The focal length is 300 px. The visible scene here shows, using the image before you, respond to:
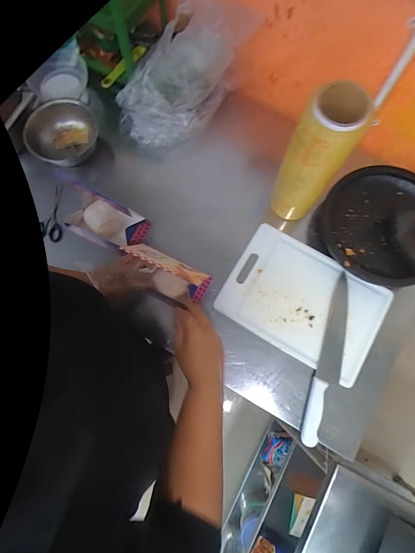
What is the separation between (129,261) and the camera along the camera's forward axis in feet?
2.058

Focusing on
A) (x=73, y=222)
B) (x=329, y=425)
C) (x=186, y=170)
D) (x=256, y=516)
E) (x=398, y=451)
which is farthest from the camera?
(x=398, y=451)

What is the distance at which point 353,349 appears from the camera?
0.659 meters

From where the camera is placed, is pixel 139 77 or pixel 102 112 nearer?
pixel 139 77

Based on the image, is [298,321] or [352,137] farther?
[298,321]

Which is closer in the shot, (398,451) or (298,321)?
(298,321)

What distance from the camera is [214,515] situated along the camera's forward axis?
0.374 meters

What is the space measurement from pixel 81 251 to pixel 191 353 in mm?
409

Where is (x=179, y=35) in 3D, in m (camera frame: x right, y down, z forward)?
(-0.055, -0.477, 0.595)

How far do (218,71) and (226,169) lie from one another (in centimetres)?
23.5

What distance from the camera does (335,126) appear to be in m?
0.445

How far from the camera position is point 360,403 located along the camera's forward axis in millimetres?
638

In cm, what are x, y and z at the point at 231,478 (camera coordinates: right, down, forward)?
(10.2, 87.7, 130.7)

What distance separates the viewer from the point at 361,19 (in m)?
0.602

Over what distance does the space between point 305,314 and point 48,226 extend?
2.111ft

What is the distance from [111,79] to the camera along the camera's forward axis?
2.377ft

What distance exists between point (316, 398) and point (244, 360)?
167mm

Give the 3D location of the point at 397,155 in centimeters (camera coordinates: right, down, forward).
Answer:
(49.5, -31.4, 78.2)

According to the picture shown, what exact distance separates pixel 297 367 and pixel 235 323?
0.543 ft

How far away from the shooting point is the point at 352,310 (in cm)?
68.3

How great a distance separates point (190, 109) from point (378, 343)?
695mm

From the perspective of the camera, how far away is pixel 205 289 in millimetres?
695

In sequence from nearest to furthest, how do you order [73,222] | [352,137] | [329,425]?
[352,137], [329,425], [73,222]
